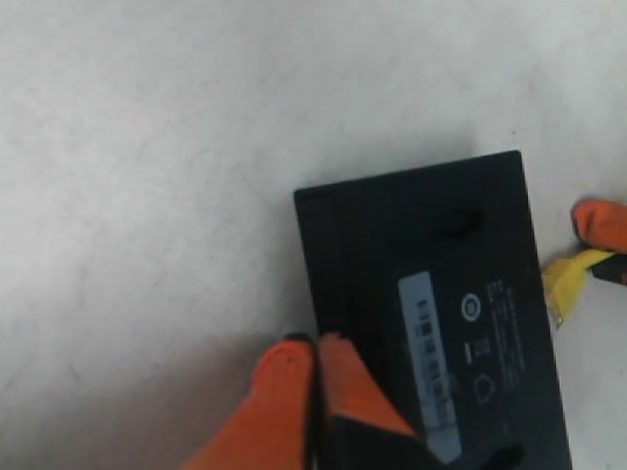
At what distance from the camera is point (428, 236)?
0.113 metres

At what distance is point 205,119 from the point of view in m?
0.115

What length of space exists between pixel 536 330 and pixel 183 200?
0.084 m

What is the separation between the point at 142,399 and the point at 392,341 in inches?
1.86

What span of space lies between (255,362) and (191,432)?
18 mm

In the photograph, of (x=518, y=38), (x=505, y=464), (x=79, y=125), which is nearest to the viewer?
(x=79, y=125)

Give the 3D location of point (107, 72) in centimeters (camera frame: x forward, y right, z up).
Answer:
(10.5, -3.8, 3.0)

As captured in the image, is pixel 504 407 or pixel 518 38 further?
pixel 518 38

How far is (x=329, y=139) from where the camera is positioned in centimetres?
13.2

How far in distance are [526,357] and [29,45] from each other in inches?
4.62

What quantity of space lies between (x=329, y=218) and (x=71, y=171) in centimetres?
4.8

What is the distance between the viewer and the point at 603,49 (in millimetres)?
201

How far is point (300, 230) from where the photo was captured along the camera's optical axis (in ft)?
0.406

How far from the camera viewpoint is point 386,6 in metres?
0.144

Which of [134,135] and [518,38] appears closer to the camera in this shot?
[134,135]

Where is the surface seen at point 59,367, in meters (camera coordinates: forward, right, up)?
(0.100, -0.044, -0.023)

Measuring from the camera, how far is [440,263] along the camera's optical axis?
0.114 m

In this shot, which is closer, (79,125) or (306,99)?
(79,125)

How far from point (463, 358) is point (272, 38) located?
7.9cm

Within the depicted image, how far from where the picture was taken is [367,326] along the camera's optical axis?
0.109 meters

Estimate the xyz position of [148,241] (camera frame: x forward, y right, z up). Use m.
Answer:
(0.108, -0.031, -0.001)

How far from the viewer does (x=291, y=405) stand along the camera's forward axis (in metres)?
0.087

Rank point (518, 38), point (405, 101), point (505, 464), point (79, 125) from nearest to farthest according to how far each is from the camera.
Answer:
point (79, 125) → point (505, 464) → point (405, 101) → point (518, 38)
